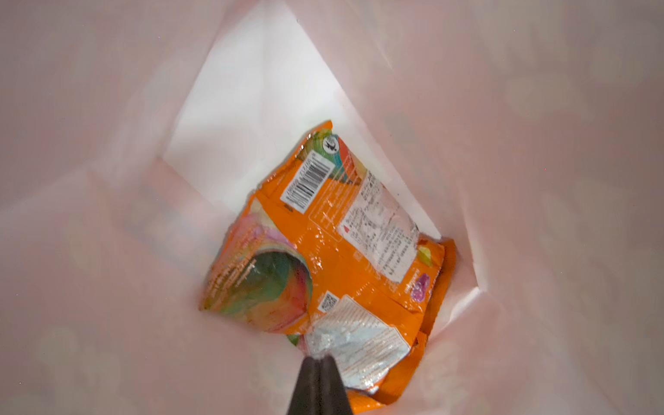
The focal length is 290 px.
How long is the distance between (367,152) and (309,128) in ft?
0.146

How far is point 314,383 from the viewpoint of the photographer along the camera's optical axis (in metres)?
0.080

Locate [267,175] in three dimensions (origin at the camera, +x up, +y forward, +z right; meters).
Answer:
(0.021, 0.203, -0.046)

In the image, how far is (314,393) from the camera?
76 millimetres

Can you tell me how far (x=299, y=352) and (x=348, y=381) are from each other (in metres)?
0.040

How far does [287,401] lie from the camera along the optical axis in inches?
7.41

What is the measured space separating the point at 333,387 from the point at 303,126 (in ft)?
0.504

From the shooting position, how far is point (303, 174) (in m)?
0.193

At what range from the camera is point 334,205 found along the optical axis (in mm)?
199

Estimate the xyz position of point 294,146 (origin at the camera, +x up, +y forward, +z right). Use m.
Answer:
(0.039, 0.200, -0.027)

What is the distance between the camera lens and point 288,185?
0.192 meters

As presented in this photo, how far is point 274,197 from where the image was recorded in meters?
0.191

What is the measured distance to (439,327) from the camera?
0.789ft

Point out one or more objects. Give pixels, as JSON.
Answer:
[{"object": "orange snack packet", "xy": [334, 255]}]
